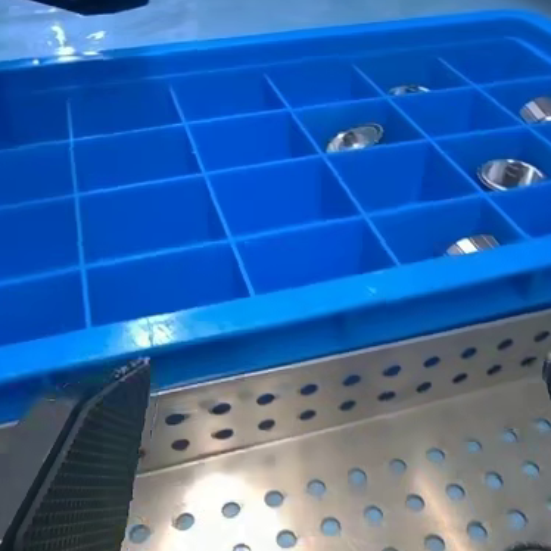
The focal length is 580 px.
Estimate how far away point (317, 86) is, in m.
0.375
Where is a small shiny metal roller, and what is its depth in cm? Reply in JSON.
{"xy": [361, 136], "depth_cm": 31.5}
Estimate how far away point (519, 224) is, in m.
0.277
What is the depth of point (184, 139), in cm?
31.0
